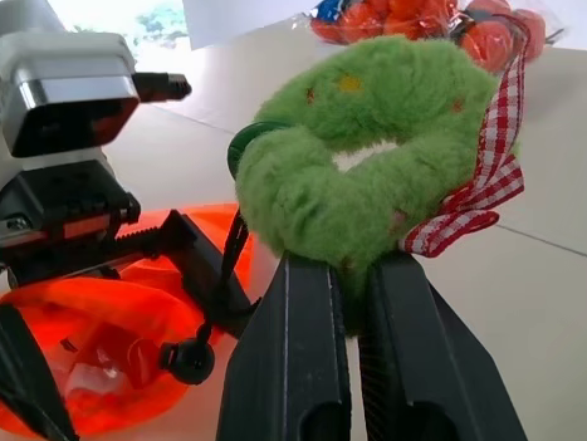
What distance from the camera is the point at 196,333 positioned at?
0.622 ft

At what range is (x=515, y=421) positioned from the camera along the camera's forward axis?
6.0cm

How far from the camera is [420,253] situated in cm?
8.4

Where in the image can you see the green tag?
(373, 153)

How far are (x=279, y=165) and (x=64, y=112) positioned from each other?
107 mm

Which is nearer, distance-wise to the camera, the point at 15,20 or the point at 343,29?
the point at 343,29

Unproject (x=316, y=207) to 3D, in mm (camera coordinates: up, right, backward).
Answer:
(2, 4, -82)

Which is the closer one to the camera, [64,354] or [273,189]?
[273,189]

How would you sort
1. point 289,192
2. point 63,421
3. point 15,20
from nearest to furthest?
point 289,192, point 63,421, point 15,20

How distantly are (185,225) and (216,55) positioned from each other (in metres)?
0.60

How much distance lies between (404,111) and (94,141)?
0.14 metres

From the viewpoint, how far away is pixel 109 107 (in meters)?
0.17

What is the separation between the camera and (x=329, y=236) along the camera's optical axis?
0.261 feet

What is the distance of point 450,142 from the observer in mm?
93

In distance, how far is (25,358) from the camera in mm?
152

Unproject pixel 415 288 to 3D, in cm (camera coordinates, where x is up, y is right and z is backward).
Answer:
(-1.0, 1.8, -7.5)

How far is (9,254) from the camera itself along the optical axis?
18.1 centimetres

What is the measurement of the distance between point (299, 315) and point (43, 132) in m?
0.14
